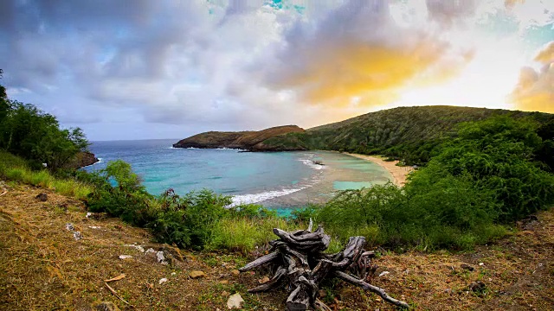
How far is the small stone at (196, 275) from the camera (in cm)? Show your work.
Endpoints: (189, 274), (205, 274)
Real span ≈ 25.9 cm
Span in pixels = 205 - 189 = 16 px
Focal length ≈ 260 px
Distance from the camera = focal length · real span / span in pixels = 260 · 25.9 / 16 = 420.9 cm
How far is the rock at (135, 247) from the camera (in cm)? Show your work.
Endpoints: (124, 244), (144, 252)
Real span ≈ 36.9 cm
Span in pixels = √((144 - 124)² + (252 - 244)²) = 22 px
Distance from the camera = focal length · real span / span in pixels = 260 · 36.9 / 22 = 436.1 cm
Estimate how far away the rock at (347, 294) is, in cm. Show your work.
Endpoints: (338, 293), (356, 293)
Real span ≈ 26.8 cm
Span in pixels = 356 - 338 = 18 px
Distance from the camera = focal length · real span / span in pixels = 260 · 26.8 / 18 = 387.1 cm
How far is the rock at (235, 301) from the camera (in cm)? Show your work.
Endpoints: (226, 302), (243, 301)
Real span ≈ 23.5 cm
Span in pixels = √((243 - 226)² + (302 - 301)²) = 17 px
Distance from the camera = focal length · real span / span in pixels = 260 · 23.5 / 17 = 359.4 cm
